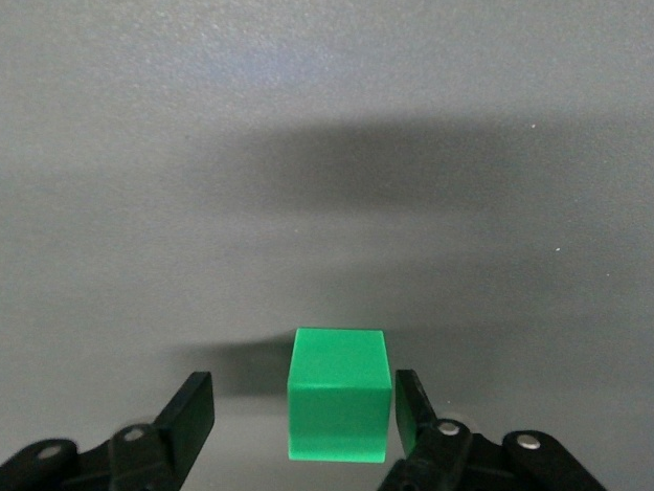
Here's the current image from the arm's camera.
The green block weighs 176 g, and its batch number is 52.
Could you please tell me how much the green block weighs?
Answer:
The green block weighs 176 g.
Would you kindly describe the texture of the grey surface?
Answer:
Smooth with fine speckles
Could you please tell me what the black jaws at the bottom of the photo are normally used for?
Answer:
They are normally used for gripping and picking up objects.
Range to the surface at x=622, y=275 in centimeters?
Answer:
Around 14.6 cm.
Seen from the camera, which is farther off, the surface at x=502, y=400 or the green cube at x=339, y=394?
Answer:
The surface at x=502, y=400.
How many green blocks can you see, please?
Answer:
There is one green block.
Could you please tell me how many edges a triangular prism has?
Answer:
Nine edges
